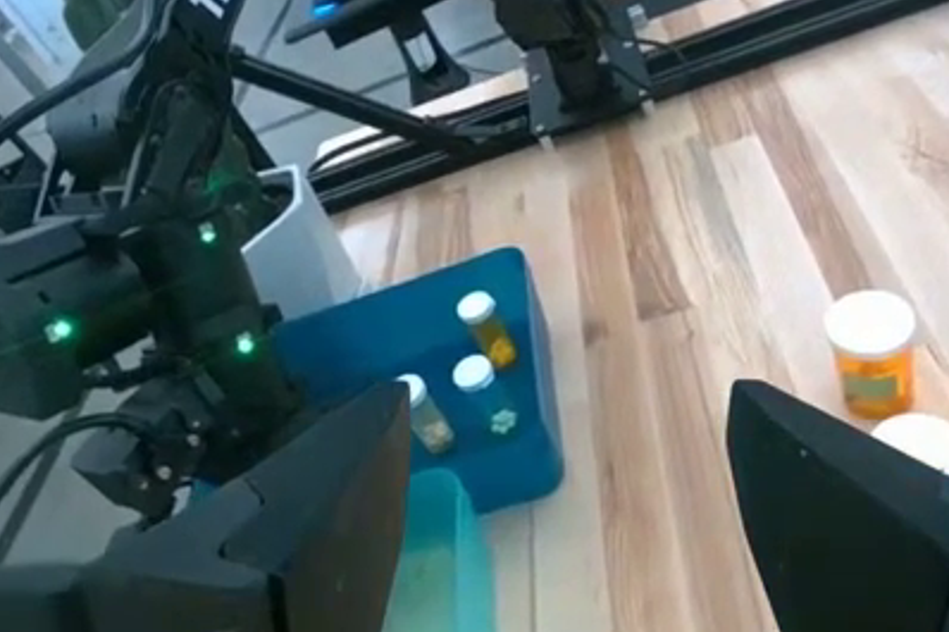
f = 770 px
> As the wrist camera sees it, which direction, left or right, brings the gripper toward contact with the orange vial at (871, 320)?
right
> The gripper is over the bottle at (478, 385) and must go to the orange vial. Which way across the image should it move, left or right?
right
